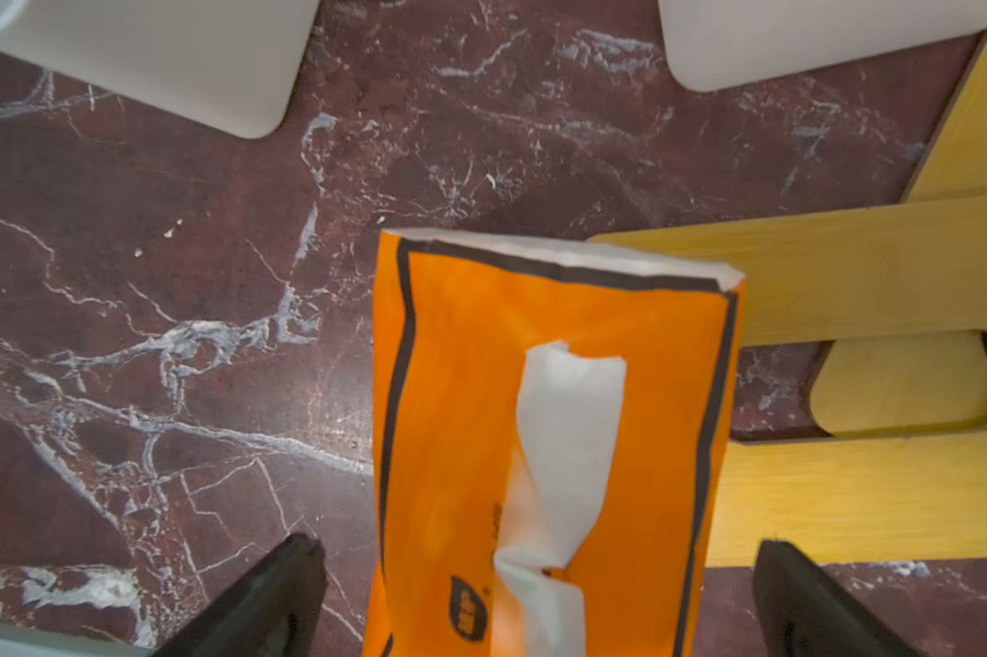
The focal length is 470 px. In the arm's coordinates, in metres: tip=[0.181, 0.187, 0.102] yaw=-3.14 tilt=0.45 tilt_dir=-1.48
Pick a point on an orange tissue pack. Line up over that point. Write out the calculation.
Orange tissue pack: at (455, 432)
Where the gripper would land: (536, 565)
Error right in the image ≈ -0.019 m
Error up in the image ≈ 0.022 m
Image right, in the arm's axes = (cos(yaw), sin(yaw)) = (cos(-3.14), sin(-3.14)) = (-1.000, -0.002)
Image up, in the arm's axes = (-sin(yaw), cos(yaw)) = (0.002, -1.000)
Move = error right * image right + error up * image up = -0.019 * (-1.000, -0.002) + 0.022 * (0.002, -1.000) = (0.019, -0.022) m
New position = tip + move = (0.181, 0.187) + (0.019, -0.022) = (0.200, 0.165) m
Distance to move = sqrt(0.019^2 + (-0.022)^2) = 0.029 m
Already lined up (within 0.02 m)? 0.029 >= 0.02, so no
